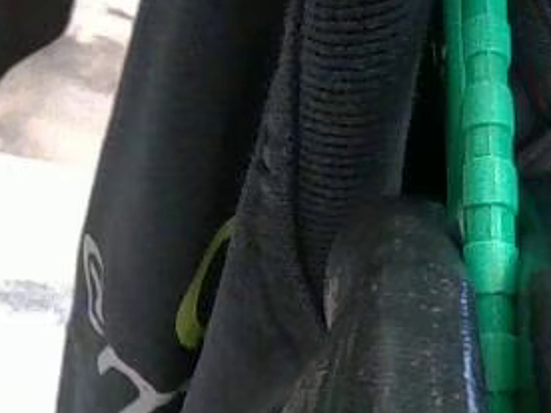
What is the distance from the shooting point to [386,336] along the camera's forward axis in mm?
62

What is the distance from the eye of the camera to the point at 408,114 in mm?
97

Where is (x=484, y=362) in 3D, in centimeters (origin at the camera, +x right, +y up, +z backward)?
(1.8, -1.3, -6.7)

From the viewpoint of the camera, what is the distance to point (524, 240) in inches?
2.99

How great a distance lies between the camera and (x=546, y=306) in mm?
64

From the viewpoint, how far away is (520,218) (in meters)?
0.08

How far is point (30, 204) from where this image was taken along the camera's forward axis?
0.95 m

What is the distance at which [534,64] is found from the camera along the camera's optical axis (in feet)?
0.35

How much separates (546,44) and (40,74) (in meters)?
0.99

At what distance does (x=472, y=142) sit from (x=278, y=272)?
0.154 ft

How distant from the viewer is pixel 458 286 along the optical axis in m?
0.07

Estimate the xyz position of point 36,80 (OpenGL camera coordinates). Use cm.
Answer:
(-28.1, 15.3, -102.9)

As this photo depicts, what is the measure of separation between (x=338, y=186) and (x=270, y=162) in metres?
0.01

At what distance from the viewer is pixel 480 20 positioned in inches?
3.36

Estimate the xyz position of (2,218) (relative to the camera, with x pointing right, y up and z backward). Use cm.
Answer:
(-29.0, -1.2, -93.8)
